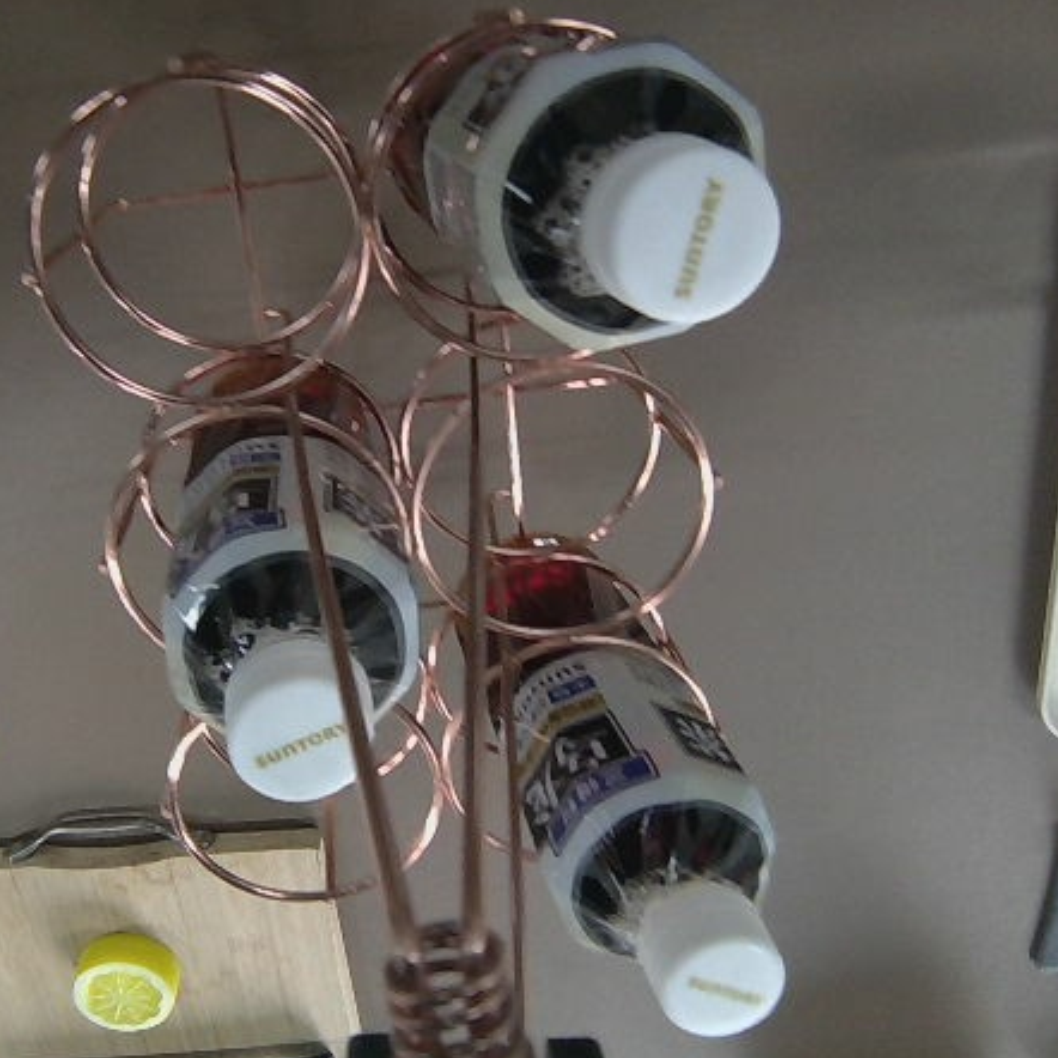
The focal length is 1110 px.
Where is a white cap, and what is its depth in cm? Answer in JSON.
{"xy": [678, 211], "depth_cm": 21.0}
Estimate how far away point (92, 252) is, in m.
0.439
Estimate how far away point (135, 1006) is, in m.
0.634
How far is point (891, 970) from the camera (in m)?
0.658
